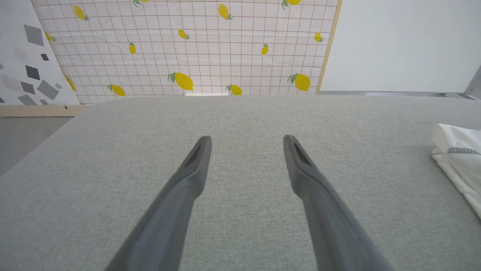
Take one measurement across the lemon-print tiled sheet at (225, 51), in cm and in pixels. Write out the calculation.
Physical size ≈ 125.2 cm
Endpoints: (54, 51), (325, 51)
Size in pixels = 325 - 54 = 271 px
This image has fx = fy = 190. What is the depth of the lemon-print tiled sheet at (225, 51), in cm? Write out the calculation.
Depth = focal length · physical size / size in pixels = 190 · 125.2 / 271 = 87.8 cm
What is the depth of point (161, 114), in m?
0.352
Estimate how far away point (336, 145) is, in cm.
27.0
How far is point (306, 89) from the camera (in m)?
0.961
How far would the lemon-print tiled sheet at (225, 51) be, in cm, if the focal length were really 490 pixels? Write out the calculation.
Depth = focal length · physical size / size in pixels = 490 · 125.2 / 271 = 226.4 cm
